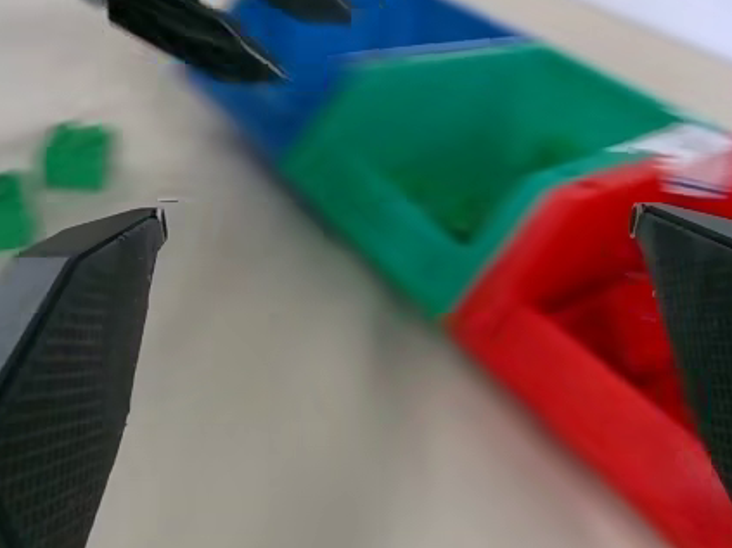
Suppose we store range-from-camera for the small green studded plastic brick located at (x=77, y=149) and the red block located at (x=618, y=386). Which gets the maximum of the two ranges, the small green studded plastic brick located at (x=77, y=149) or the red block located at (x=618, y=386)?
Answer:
the small green studded plastic brick
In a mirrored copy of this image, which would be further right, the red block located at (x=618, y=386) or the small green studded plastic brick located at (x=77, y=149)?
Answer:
the small green studded plastic brick
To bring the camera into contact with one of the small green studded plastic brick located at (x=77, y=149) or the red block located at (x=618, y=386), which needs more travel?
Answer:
the small green studded plastic brick
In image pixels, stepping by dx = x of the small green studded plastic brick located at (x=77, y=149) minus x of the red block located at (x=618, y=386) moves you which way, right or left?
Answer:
left
